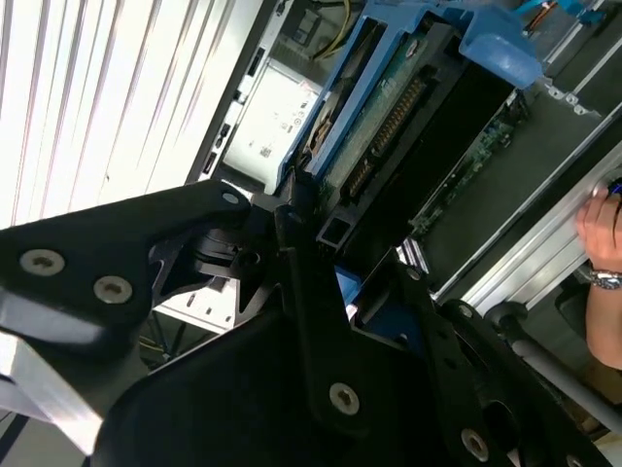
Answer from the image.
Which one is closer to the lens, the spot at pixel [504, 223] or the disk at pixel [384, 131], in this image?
disk at pixel [384, 131]
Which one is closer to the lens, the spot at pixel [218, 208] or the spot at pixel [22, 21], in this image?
spot at pixel [218, 208]
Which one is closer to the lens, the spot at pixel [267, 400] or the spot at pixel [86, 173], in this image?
spot at pixel [267, 400]
